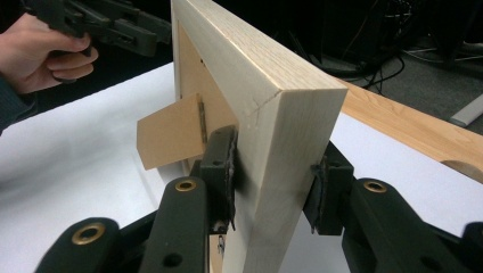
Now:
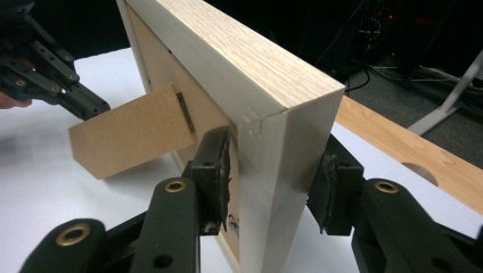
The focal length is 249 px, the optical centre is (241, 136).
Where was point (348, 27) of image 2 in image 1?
[373, 15]
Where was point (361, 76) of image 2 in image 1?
[394, 64]
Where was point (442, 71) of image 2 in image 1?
out of view
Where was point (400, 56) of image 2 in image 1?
[438, 35]
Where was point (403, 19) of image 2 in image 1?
out of view
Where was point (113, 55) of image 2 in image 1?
[137, 80]
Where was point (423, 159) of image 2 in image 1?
[469, 155]
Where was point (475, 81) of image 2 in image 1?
out of view
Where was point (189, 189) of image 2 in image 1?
on the gripper
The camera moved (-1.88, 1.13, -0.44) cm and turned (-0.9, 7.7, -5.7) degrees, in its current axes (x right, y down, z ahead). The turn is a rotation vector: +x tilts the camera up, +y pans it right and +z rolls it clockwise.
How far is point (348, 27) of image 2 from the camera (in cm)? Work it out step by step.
Same point in image 1: (373, 15)
Lens distortion: small
With the camera's turn undone = (373, 15) rotated by (0.9, -7.7, 5.7) degrees = (344, 29)
Disparity in x = 344 - 348 = -4 px, too small to triangulate
Depth ≈ 137.6 cm
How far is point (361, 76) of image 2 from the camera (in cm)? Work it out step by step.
Same point in image 1: (394, 64)
Lens distortion: small
With the camera's turn undone = (394, 64) rotated by (0.9, -7.7, 5.7) degrees = (358, 78)
Disparity in x = 358 - 361 = -3 px, too small to triangulate
Depth ≈ 169.0 cm
